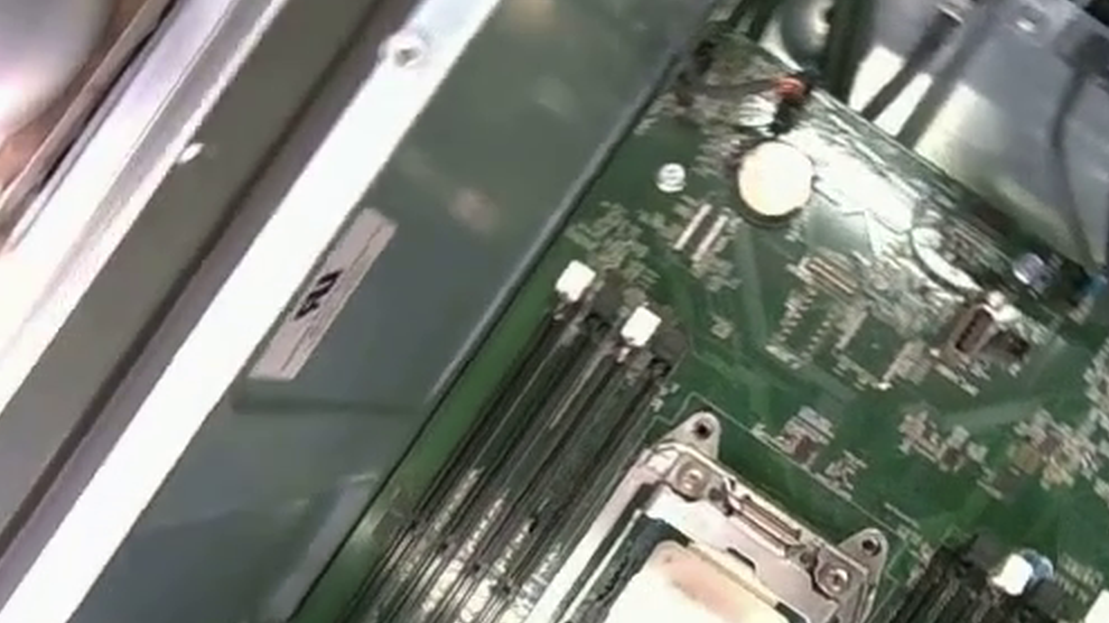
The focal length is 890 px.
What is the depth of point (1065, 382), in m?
0.24
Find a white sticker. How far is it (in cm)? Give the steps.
Position in the image: (290, 361)
Opposite edges: (267, 380), (381, 213)
Apparent size = √((381 - 267)² + (380 - 213)²) = 202 px
Real size ≈ 3.1 cm
Distance = focal length · real size / apparent size = 890 · 3.1 / 202 = 13.7 cm
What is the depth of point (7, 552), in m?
0.10
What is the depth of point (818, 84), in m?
0.25
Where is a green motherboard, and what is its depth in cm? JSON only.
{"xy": [1107, 568], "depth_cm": 24.2}
